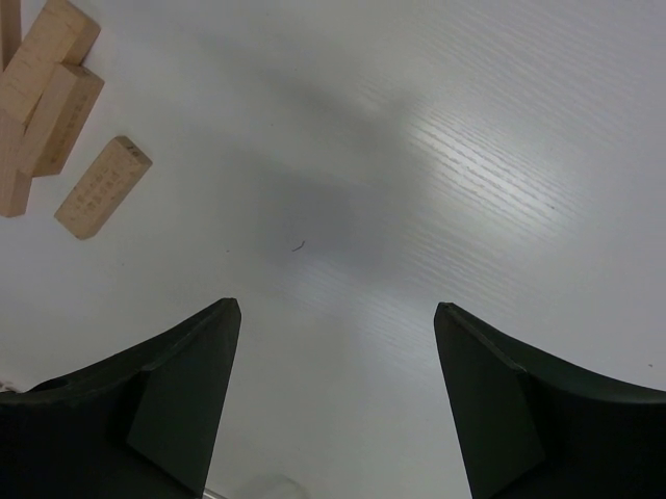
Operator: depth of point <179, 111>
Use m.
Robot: 0.257 m
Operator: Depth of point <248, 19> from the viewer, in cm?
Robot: 23.7 cm
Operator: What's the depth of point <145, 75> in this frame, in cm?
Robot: 25.3 cm
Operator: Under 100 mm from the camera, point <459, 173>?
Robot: no
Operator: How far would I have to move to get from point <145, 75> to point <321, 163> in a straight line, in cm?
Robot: 12.3 cm
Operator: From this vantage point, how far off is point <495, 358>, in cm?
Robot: 9.2 cm
